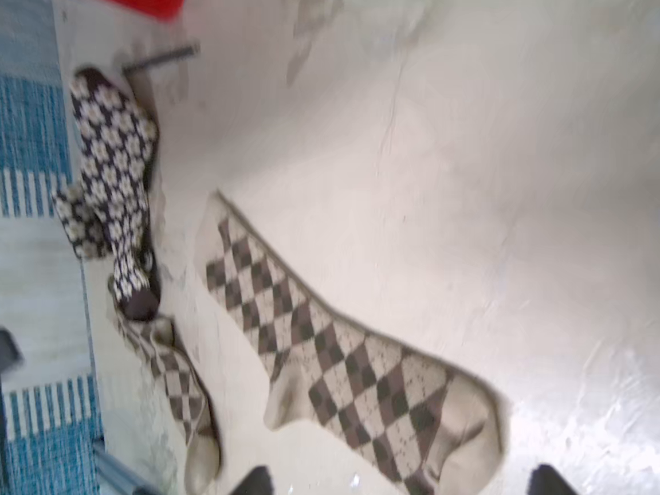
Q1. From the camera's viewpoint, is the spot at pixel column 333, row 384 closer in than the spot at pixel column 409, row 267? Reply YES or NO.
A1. NO

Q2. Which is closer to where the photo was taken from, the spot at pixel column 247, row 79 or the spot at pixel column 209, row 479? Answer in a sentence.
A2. The spot at pixel column 247, row 79 is the nearer one.

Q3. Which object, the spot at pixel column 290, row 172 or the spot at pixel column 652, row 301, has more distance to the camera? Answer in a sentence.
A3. The spot at pixel column 290, row 172 is further away.

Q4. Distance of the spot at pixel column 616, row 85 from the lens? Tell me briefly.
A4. Around 135 mm.

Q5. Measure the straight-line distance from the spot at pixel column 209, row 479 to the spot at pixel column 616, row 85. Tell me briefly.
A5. ~425 mm

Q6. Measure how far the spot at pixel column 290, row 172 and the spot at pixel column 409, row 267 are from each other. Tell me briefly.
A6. ~120 mm

